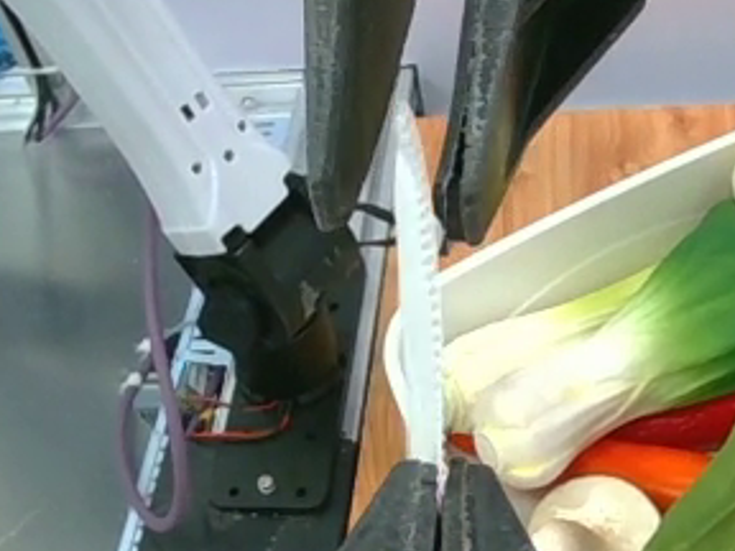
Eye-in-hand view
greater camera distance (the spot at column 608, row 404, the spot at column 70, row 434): The spot at column 70, row 434.
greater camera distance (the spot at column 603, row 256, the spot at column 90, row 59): The spot at column 603, row 256.
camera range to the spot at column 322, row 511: 62.5 centimetres.
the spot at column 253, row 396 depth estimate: 67.4 centimetres.
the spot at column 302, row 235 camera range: 58.7 centimetres.
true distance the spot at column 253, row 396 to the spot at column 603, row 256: 23.0 centimetres.
